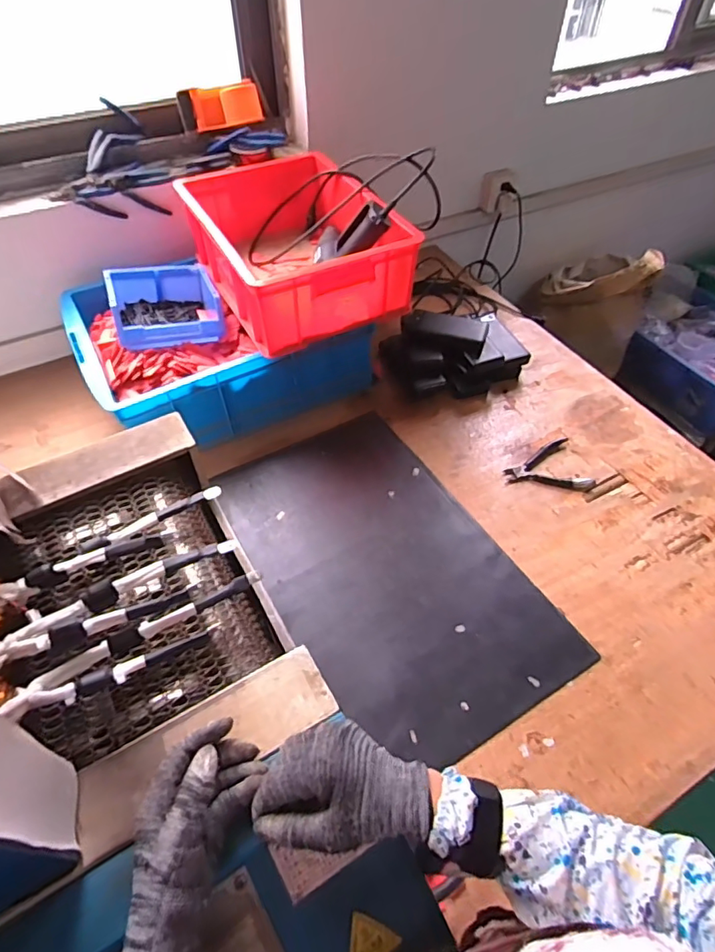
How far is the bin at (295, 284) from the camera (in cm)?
95.9
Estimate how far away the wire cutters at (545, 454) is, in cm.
92.4
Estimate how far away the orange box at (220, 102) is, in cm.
102.7
